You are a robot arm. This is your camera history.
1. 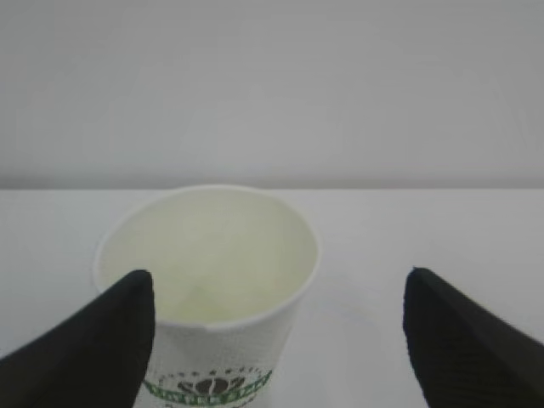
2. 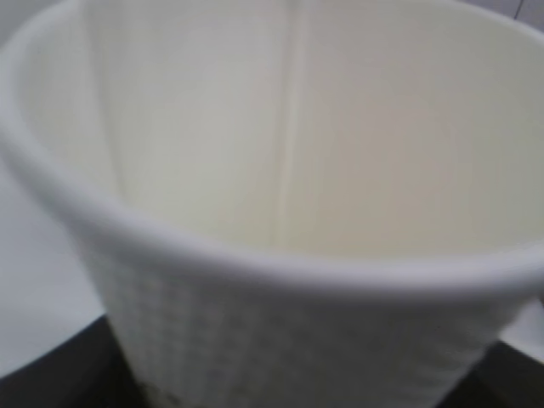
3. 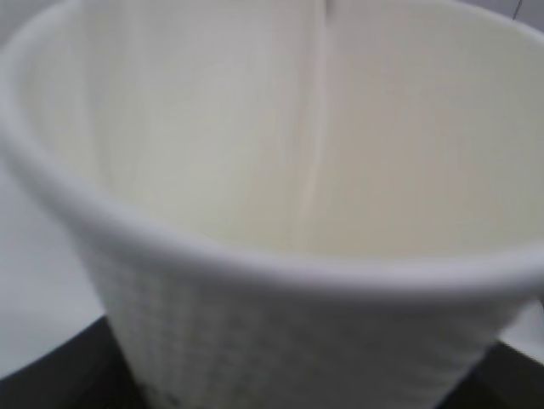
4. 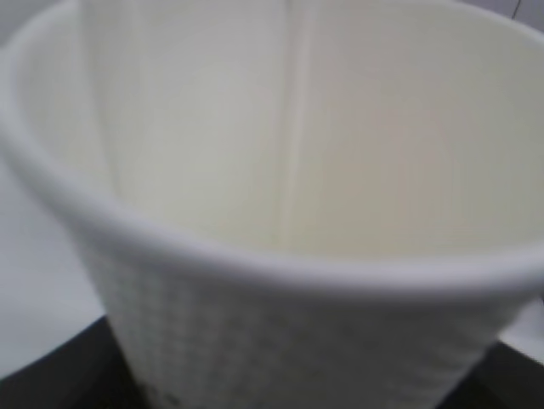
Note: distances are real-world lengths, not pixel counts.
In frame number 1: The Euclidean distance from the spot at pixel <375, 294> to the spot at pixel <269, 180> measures 21.7 centimetres.
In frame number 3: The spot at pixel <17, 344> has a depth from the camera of 20.5 centimetres.
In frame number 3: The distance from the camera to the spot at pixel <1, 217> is 27.0 centimetres.
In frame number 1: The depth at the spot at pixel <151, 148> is 46.0 centimetres.
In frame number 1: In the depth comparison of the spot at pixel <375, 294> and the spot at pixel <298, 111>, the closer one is the spot at pixel <375, 294>.
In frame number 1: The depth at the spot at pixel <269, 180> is 50.6 centimetres.
